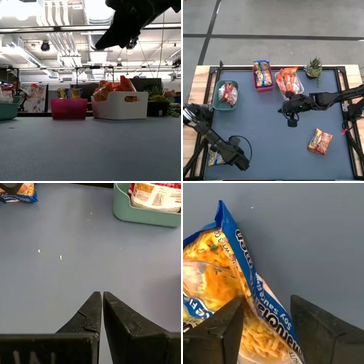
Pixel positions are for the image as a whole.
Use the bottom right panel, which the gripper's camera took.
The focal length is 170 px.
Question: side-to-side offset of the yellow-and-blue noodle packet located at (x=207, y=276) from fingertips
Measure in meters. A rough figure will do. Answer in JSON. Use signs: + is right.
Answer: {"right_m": -0.04}

